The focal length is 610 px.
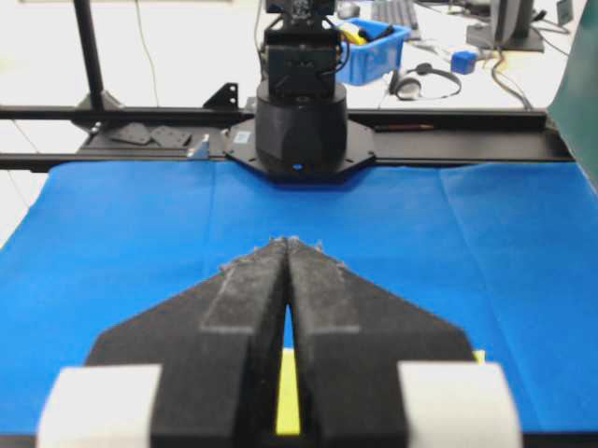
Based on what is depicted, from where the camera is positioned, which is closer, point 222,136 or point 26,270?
point 26,270

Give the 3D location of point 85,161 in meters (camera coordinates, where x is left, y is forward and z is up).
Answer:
(0.293, 0.848, 0.099)

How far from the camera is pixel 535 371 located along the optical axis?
20.83 inches

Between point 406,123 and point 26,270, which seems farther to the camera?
point 406,123

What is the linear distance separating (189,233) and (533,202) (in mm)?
427

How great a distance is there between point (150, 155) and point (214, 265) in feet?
0.961

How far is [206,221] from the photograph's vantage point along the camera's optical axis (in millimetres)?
710

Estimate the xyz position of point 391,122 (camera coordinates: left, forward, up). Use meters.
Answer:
(-0.150, 0.949, 0.172)

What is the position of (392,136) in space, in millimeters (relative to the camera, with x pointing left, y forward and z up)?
(-147, 914, 145)

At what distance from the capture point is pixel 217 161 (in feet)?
2.755

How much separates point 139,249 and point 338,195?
0.837 feet

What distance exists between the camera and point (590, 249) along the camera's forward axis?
676 mm

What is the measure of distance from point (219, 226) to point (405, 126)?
1.281 ft

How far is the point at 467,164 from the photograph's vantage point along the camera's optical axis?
0.847 m

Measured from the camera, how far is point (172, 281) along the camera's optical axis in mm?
615

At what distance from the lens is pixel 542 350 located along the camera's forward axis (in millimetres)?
546

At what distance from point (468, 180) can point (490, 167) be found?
0.177 ft

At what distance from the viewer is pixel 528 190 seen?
783mm

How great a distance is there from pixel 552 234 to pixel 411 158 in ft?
0.752

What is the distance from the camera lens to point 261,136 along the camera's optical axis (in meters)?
0.787
